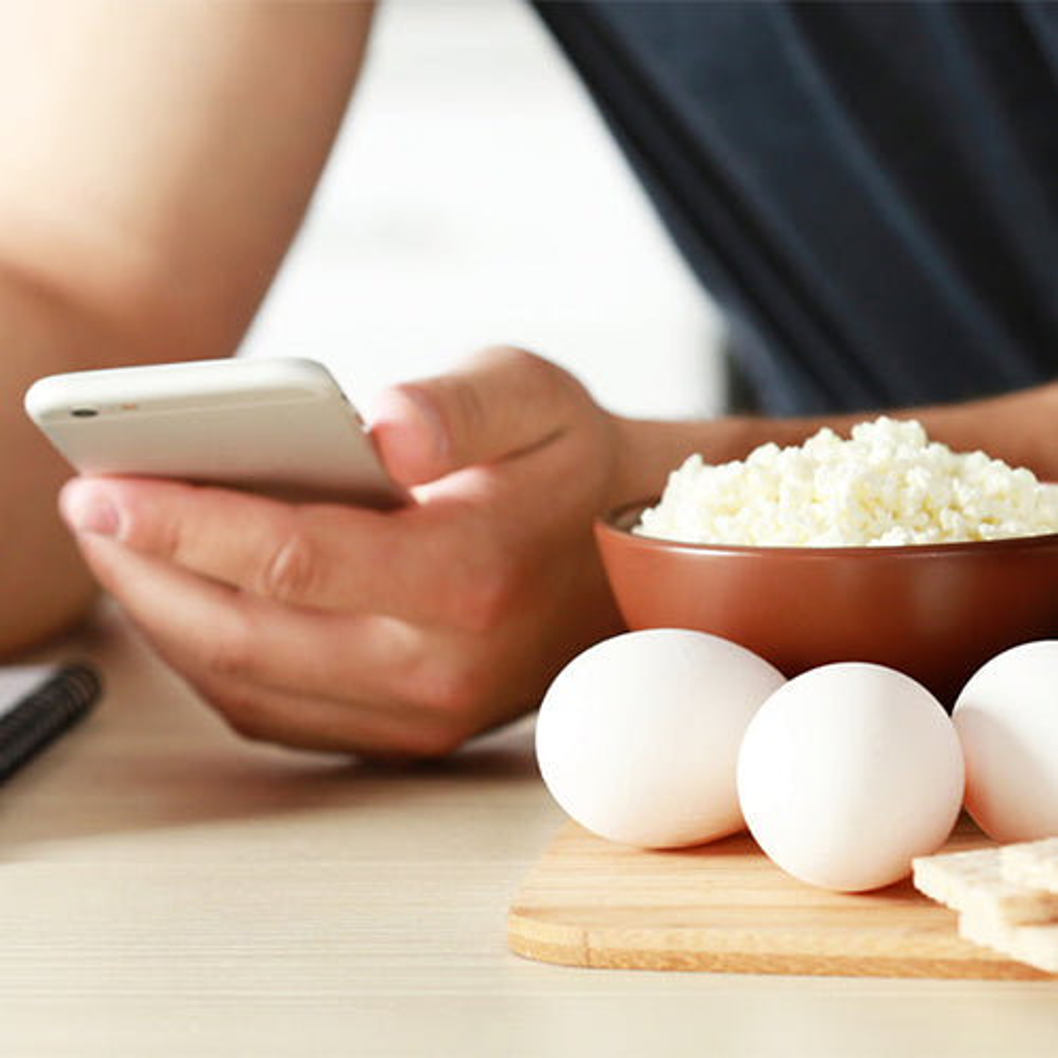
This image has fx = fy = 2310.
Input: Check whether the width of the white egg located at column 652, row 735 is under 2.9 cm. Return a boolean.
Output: false
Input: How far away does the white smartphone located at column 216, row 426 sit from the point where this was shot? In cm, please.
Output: 51.5 cm
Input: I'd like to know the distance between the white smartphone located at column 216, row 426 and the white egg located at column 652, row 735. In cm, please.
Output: 12.8 cm
